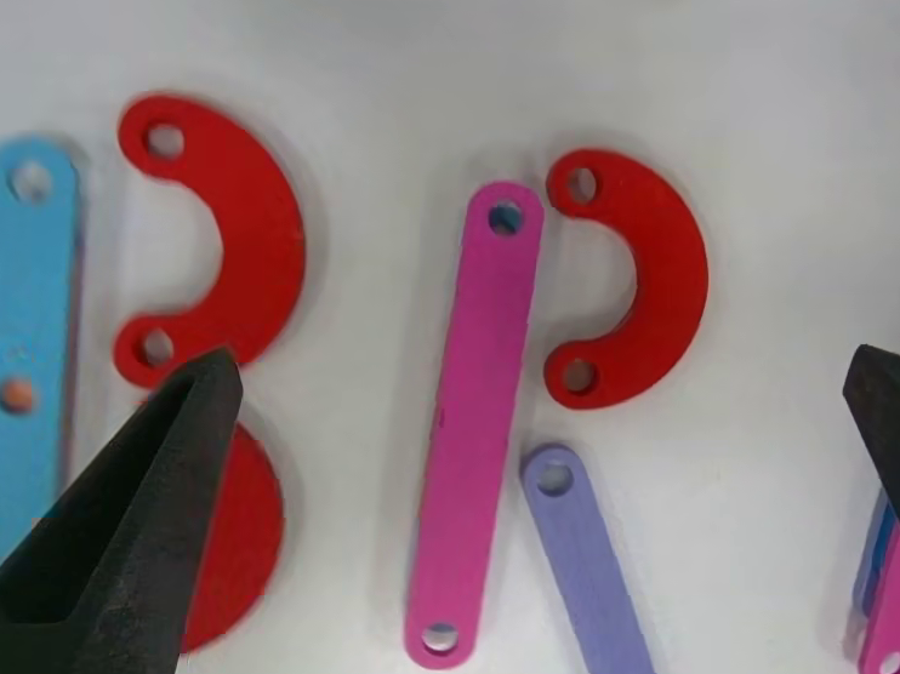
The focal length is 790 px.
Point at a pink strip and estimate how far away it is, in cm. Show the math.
Location: (505, 215)
Edge pixels: (436, 668), (510, 184)
Apparent size = √((510 - 436)² + (668 - 184)²) = 490 px
Real size ≈ 13.0 cm
Distance = focal length × real size / apparent size = 790 × 13.0 / 490 = 21.0 cm
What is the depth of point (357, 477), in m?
0.213
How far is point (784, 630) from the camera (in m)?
0.239
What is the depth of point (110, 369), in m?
0.200
